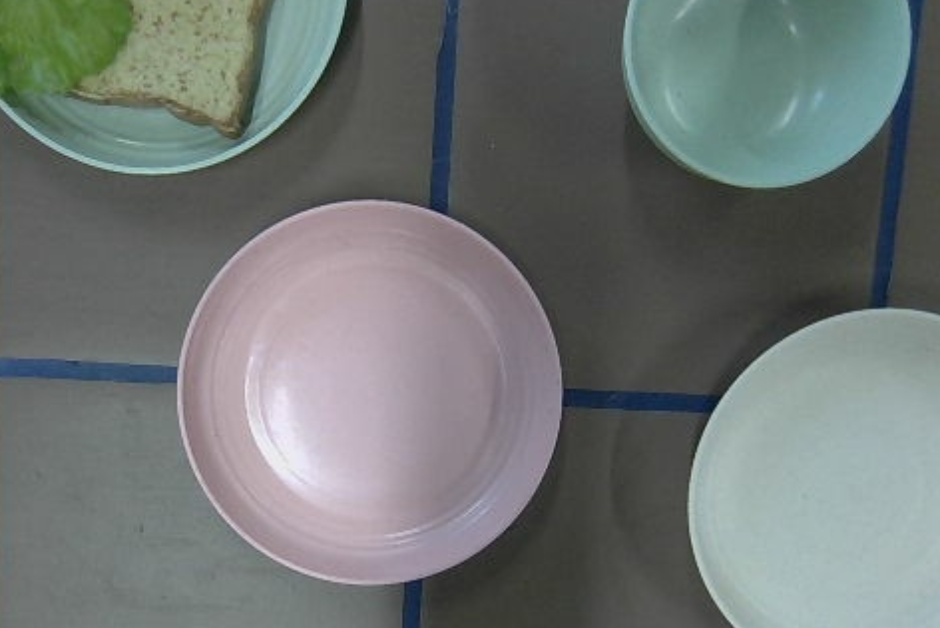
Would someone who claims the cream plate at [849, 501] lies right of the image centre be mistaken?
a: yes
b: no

b

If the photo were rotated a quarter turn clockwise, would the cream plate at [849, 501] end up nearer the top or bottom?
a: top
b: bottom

b

